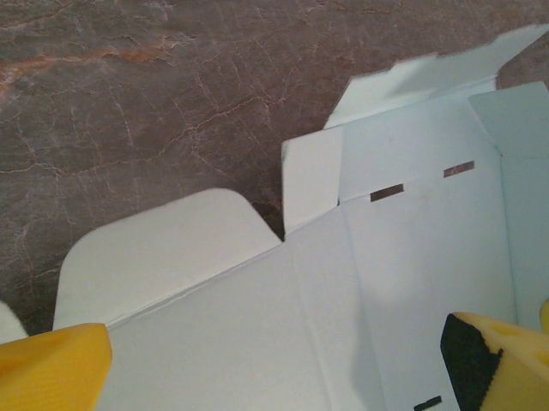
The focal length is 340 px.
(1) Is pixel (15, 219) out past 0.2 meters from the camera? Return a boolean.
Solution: false
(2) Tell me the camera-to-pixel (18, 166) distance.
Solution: It's 0.142 meters away.
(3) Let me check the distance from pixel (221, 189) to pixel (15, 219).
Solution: I'd say 0.092 meters.
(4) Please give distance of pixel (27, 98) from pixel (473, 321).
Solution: Around 0.185 meters.
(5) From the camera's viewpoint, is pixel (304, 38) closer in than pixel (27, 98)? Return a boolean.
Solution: false
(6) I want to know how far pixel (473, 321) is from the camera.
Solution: Roughly 0.080 meters from the viewpoint.
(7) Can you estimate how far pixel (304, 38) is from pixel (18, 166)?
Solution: They're about 0.178 meters apart.
